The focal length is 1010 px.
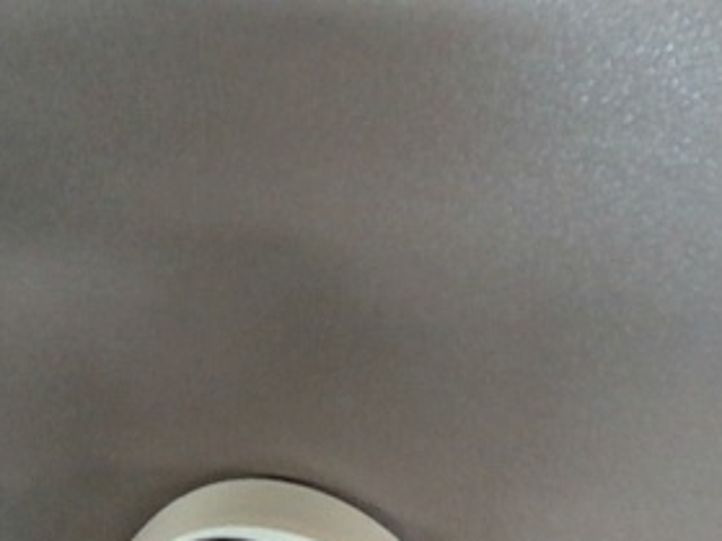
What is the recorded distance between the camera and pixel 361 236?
139 millimetres

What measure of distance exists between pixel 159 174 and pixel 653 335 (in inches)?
2.84

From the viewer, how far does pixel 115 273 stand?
140mm

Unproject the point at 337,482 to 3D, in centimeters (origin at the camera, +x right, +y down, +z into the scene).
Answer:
(-0.3, 3.1, 14.5)

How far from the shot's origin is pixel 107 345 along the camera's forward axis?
14.2 cm

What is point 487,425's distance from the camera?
0.14 m

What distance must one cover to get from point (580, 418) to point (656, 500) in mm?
17

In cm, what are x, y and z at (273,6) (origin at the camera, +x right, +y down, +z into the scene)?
(-1.2, -3.5, 13.4)

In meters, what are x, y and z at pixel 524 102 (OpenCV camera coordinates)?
(0.022, -0.022, 0.136)

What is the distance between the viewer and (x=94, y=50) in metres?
0.14

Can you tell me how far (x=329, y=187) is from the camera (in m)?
0.14

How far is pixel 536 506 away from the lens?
14.5 cm

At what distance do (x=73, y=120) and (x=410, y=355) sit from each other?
0.06 m

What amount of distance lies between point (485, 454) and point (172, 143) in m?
0.06

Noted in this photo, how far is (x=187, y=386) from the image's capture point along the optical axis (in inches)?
5.63

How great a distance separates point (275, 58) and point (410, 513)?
67mm

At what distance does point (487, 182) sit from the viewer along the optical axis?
0.451ft
